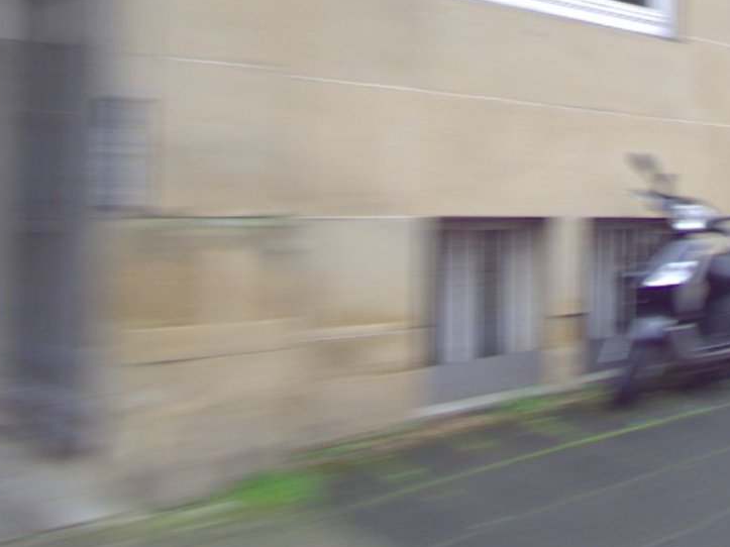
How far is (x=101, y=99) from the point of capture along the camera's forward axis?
441 cm

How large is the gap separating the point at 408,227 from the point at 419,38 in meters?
0.91

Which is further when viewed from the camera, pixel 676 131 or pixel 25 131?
pixel 676 131

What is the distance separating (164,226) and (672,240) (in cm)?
283

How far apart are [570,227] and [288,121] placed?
1.90 meters

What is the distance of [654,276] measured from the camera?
5.55 metres

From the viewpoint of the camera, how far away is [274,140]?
4397mm

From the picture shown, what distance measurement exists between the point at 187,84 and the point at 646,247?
298cm

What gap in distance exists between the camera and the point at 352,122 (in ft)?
15.7

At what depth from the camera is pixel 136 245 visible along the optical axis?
4.18 m

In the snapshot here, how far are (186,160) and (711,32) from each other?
151 inches

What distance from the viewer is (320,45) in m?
4.67

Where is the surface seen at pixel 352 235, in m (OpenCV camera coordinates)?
(-0.05, -0.17, 4.82)

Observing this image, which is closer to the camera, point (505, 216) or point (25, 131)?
point (25, 131)

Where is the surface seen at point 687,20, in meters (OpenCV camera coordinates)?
(2.08, -1.58, 6.19)

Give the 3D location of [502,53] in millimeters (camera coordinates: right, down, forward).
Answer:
(736, -1140, 5318)

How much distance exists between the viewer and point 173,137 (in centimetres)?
415

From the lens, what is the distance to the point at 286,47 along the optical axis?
14.7ft

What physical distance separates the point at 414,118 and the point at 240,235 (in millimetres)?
1159

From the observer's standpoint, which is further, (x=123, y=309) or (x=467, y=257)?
(x=467, y=257)

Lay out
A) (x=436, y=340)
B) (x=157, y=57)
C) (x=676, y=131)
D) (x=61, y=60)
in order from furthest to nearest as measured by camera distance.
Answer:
(x=436, y=340)
(x=676, y=131)
(x=61, y=60)
(x=157, y=57)

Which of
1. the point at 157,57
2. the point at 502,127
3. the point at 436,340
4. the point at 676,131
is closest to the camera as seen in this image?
the point at 157,57

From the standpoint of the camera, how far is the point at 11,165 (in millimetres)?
5093
